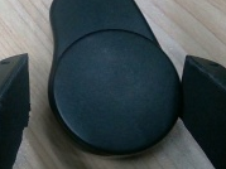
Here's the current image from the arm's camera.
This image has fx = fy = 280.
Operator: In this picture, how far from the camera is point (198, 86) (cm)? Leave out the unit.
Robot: 8.8
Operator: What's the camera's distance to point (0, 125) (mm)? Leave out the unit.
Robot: 65
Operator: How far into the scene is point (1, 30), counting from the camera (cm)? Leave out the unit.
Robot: 11.9
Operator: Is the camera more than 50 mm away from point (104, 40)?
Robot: yep
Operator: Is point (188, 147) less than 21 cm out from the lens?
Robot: yep
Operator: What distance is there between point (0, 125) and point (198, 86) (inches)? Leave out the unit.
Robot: 2.3
